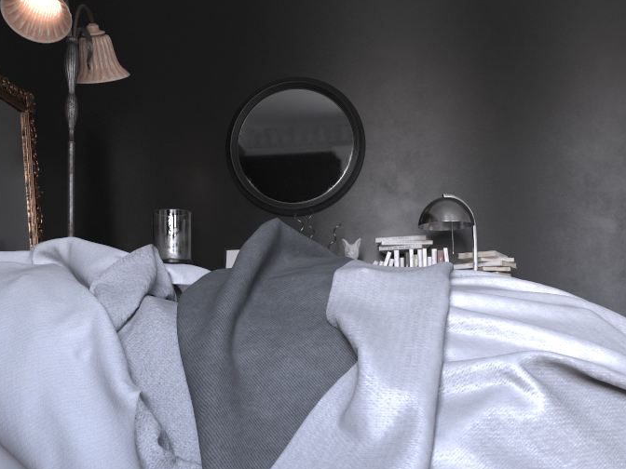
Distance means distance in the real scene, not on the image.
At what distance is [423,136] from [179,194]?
5.42ft

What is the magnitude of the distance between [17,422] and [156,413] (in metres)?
0.24

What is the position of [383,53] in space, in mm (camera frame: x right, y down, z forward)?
(458, -1180, 5529)

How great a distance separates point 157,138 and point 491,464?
15.7 ft

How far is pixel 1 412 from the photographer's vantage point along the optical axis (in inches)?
53.9

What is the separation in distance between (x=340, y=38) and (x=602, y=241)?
83.9 inches

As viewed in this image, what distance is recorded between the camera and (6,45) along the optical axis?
4920 mm

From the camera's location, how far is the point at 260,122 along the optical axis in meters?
5.52

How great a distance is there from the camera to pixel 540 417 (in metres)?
1.17

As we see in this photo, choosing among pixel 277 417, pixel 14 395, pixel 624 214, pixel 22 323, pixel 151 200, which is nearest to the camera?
pixel 277 417

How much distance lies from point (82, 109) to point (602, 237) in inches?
139

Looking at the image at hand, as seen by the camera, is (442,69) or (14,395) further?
(442,69)

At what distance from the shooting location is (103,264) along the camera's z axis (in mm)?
1732

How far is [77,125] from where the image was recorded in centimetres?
571

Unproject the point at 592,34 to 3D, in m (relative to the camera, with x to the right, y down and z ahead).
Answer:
(1.77, -1.26, 5.39)

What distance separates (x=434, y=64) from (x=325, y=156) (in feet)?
3.03

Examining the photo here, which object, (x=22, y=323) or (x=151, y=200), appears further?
(x=151, y=200)

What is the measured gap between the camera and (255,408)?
1249mm

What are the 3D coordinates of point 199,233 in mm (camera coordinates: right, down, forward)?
(-753, -8, 5488)

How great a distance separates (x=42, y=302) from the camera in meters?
1.54

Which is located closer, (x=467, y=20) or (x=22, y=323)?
(x=22, y=323)

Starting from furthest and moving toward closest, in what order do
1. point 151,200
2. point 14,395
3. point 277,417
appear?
point 151,200, point 14,395, point 277,417

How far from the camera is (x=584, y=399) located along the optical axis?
1.23 metres
